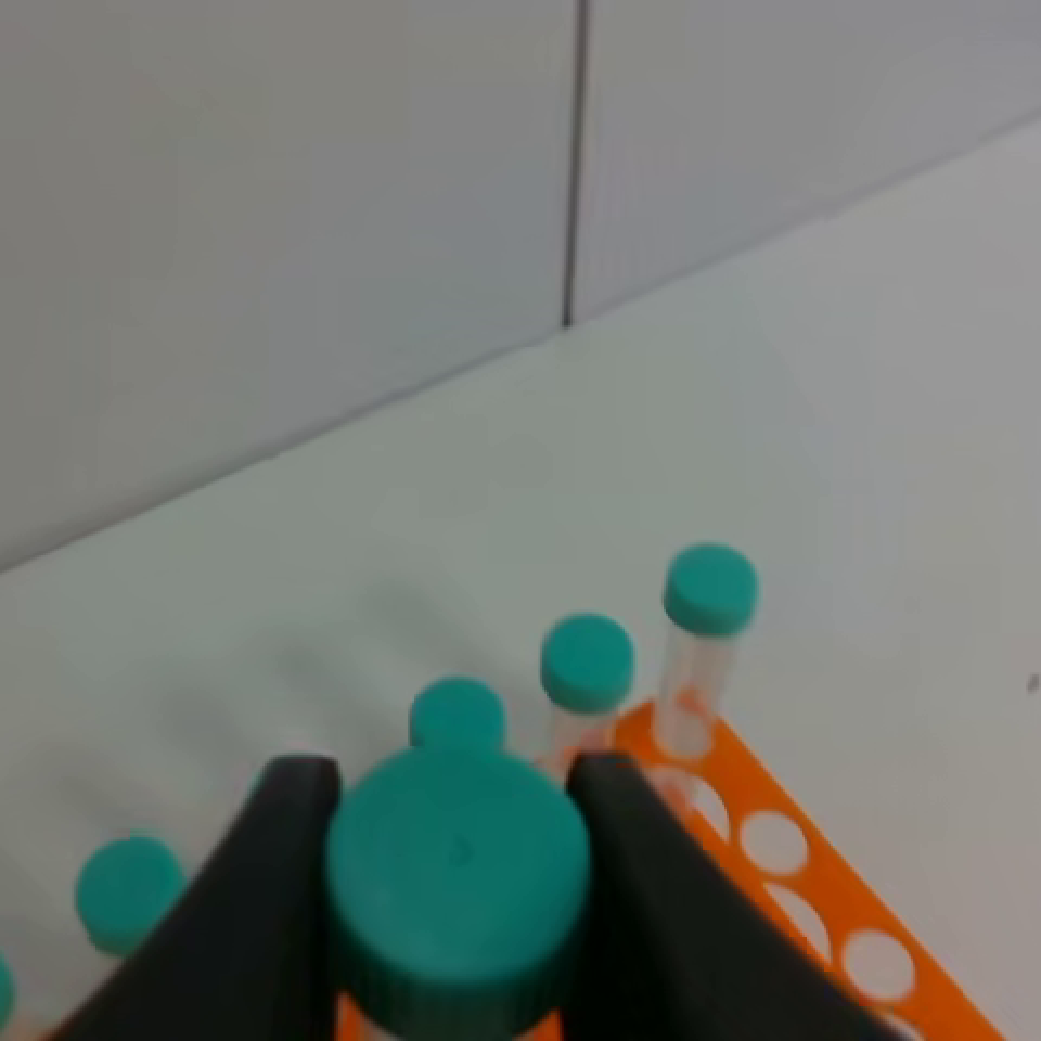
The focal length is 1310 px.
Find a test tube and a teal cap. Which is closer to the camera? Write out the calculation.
Test tube: pixel (588, 651), depth ~ 32.0 cm
Teal cap: pixel (458, 855), depth ~ 9.7 cm
Compare the depths: 9.7 < 32.0
Closer: teal cap
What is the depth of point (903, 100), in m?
0.645
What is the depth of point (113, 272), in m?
0.479
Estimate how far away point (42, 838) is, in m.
0.423
